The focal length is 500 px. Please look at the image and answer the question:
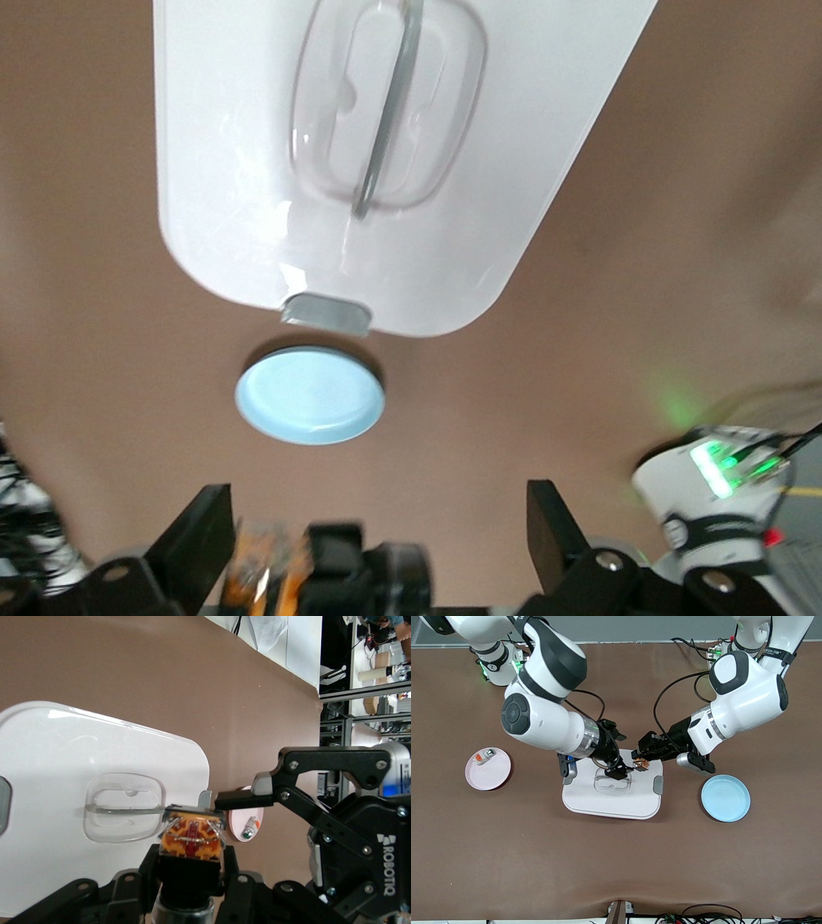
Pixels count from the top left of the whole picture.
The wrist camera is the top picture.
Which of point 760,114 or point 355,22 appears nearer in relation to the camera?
point 355,22

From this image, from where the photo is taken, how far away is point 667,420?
75.7 centimetres

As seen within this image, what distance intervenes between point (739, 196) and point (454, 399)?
41.2cm

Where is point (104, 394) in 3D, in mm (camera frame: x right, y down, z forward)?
(-407, 112, 649)

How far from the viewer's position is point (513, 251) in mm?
345

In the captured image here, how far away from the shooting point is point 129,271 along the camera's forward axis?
522 millimetres

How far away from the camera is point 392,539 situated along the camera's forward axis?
96.6 centimetres

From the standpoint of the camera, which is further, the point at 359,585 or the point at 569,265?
the point at 569,265

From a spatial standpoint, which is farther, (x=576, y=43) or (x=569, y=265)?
(x=569, y=265)

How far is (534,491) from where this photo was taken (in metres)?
0.141

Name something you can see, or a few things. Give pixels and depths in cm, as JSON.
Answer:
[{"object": "box", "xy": [258, 193], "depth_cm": 30.6}, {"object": "blue plate", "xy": [310, 397], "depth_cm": 66.2}]

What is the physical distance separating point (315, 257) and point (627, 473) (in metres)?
0.747

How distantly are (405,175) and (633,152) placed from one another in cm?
27.5

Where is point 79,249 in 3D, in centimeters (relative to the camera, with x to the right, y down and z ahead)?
(-34.0, -6.2, 50.3)

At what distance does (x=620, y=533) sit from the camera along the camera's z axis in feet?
3.324

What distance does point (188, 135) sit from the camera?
0.279 meters

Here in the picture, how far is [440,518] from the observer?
921mm

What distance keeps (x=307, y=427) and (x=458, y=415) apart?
0.705 feet
